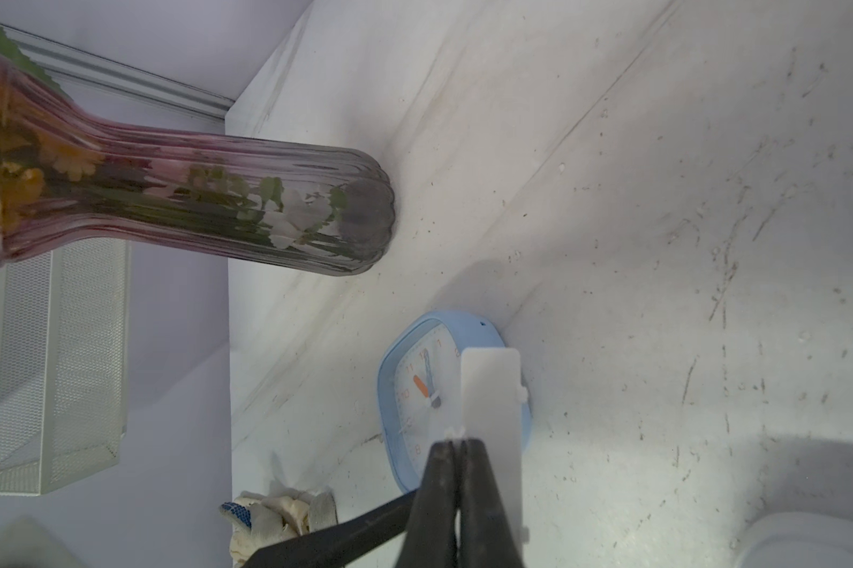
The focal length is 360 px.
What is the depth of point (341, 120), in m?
0.364
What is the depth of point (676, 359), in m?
0.166
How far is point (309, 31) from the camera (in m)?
0.420
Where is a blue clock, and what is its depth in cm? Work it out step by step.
Location: (420, 368)
Edge pixels: (387, 453), (465, 312)
Apparent size = sqrt((465 - 387)^2 + (453 - 312)^2) = 161 px
True size: about 9.9 cm
Distance from the camera = focal length * true size / apparent size = 360 * 9.9 / 161 = 22.1 cm
